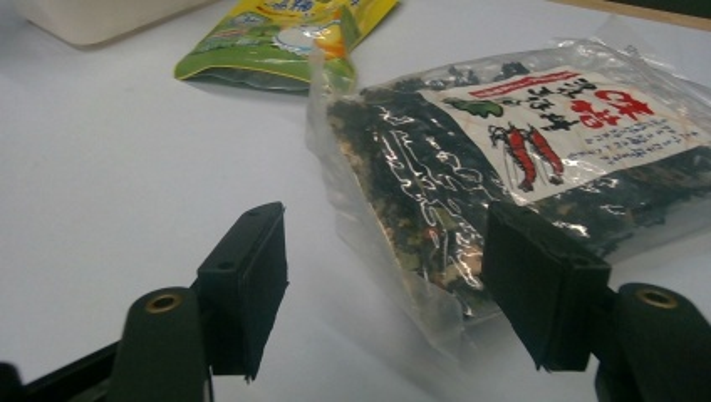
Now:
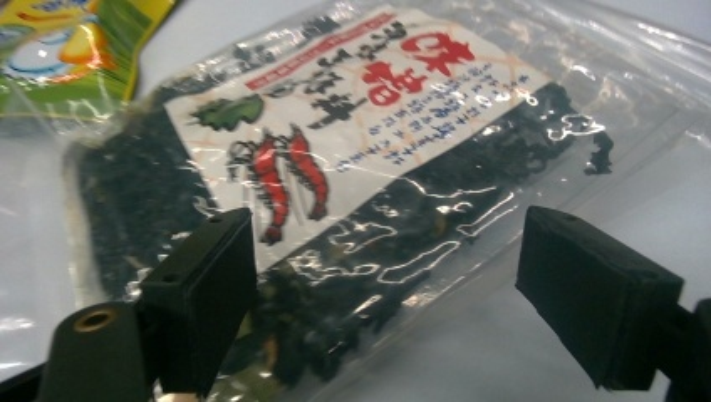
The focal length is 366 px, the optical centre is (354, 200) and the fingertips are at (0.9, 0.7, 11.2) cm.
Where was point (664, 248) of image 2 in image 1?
out of view
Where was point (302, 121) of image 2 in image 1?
[536, 124]
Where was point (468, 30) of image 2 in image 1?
[645, 95]
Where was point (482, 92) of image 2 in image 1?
[663, 135]
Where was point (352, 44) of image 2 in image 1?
[551, 85]
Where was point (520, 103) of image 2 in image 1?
[694, 147]
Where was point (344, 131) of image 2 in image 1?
[567, 136]
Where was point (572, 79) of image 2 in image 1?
out of view
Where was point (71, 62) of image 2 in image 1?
[322, 48]
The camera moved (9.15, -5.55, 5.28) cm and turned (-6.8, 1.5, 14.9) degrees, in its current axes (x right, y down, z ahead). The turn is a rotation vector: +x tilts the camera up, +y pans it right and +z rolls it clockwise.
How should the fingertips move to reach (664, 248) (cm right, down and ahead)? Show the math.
Same point in image 1: out of view, so can't triangulate
Depth by eye ≈ 12.2 cm
Right of the camera ≈ 10.5 cm
Down from the camera ≈ 1.6 cm
Offset = (right, down, depth) − fingertips = (10.5, 1.6, 12.2) − (0.9, 0.7, 11.2) = (9.6, 0.9, 1.0) cm
Between the fingers? no
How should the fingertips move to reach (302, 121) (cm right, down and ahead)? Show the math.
Same point in image 1: (536, 124)
Lens distortion: small
Corrected for the turn = (536, 124) rotated by (6.8, -1.5, -14.9) degrees = (499, 34)
Shift in x = 499 − 302 = 197 px
Pixels from centre = 499 − 354 = 145 px
Depth = (focal length × move right − pixels from centre × move ahead) ÷ shift = (366 × 9.15 − 145 × 5.28) ÷ 197 = (3348.9 − 765.6) ÷ 197 = 2583.3 ÷ 197 = 13.1 cm
Right of the camera = (x − centre x) × depth ÷ focal length = (302 − 354) × 13.1 ÷ 366 = -1.9 cm
Down from the camera = (y − centre y) × depth ÷ focal length = (121 − 200) × 13.1 ÷ 366 = -2.8 cm
Offset = (right, down, depth) − fingertips = (-1.9, -2.8, 13.1) − (0.9, 0.7, 11.2) = (-2.8, -3.5, 1.9) cm
Between the fingers? no
